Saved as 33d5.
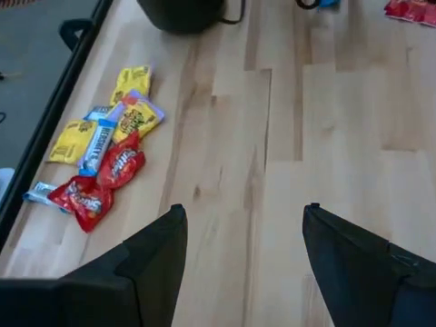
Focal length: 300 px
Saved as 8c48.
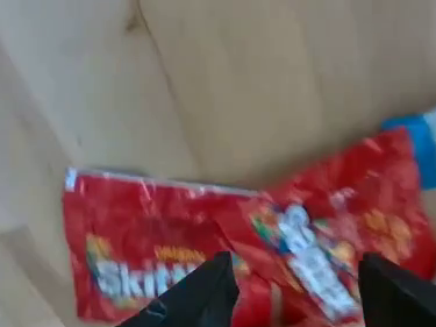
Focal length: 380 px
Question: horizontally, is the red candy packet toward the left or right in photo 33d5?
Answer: left

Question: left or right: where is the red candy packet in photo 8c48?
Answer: right

